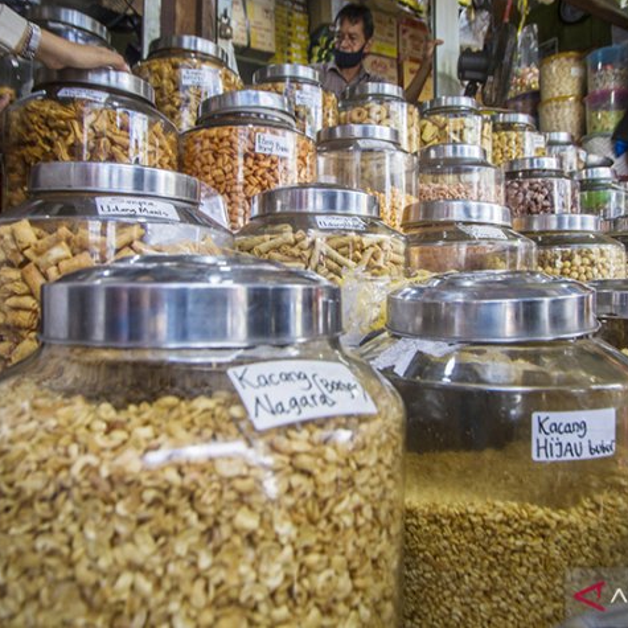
[request] How long is the silver jar lid @ (189, 306) at its longest point?
[reply] 17.7 cm
[request] How long is the white label sticker @ (299, 392) in actual size?
[reply] 8.3 cm
